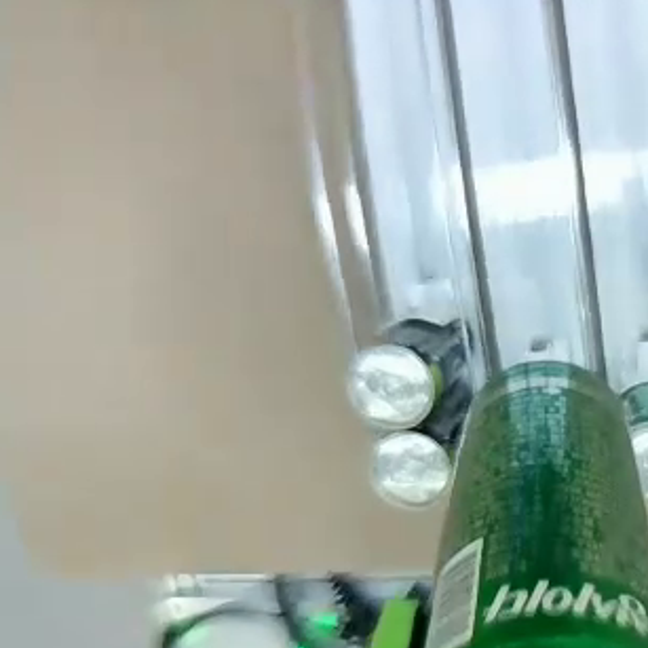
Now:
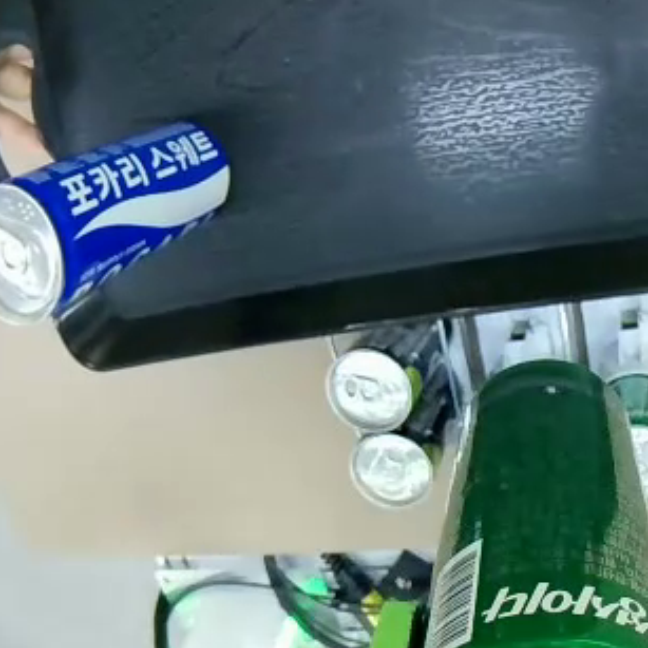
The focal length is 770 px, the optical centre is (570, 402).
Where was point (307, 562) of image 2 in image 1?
[318, 593]
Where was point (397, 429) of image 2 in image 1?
[417, 427]
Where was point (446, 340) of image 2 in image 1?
[469, 349]
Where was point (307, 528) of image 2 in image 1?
[318, 539]
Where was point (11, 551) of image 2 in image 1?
[14, 588]
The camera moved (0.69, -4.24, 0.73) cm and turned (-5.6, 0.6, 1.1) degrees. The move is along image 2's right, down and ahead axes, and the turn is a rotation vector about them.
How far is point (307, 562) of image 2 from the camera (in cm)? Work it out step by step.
In image 1: (318, 593)
Lens distortion: too large to triangulate
Depth by eye ≈ 82.0 cm
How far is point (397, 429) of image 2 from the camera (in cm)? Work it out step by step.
In image 1: (417, 427)
Lens distortion: small
Corrected for the turn = (417, 427) rotated by (5.6, -0.6, -1.1) degrees = (408, 355)
Shift in y = 355 − 429 = -74 px
Pixels from centre = 355 − 402 = -47 px
Depth = (focal length × move down − pixels from centre × move ahead) / shift = (770 × (-4.24) − (-47) × 0.73) / (-74) = (-3264.8 − (-34.31)) / (-74) = -3230.49 / (-74) = 43.7 cm
